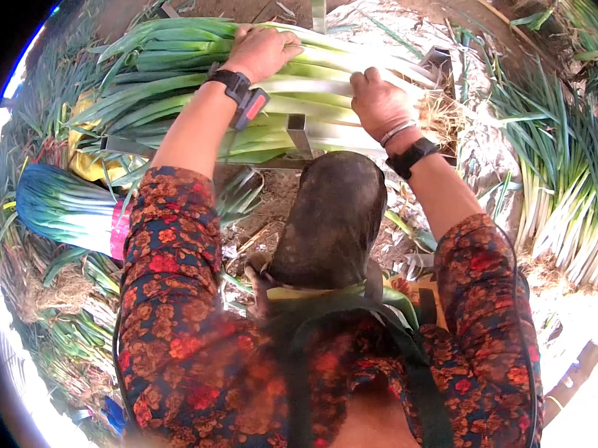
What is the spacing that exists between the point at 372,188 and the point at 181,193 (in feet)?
0.71

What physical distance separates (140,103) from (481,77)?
1.14 metres

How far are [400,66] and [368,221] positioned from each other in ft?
1.19

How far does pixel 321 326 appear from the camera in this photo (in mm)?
231

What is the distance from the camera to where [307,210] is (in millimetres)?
297

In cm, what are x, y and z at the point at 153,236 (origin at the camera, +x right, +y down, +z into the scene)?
(-13.0, 1.0, 17.4)

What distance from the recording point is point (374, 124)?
0.29 m

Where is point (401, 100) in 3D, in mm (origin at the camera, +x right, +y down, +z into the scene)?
(137, -175, 265)

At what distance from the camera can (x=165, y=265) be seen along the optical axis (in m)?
0.16

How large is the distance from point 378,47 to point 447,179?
73.3 cm

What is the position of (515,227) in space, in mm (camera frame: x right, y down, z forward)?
(868, 5, 624)

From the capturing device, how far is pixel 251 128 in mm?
376

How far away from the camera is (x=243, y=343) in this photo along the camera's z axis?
0.537 ft

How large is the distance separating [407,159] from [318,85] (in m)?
0.18

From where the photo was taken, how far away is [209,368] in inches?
5.00

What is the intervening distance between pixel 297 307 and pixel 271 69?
0.33 metres

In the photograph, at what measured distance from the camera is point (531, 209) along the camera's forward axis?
21.93 inches

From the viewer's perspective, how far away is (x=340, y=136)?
0.50 meters
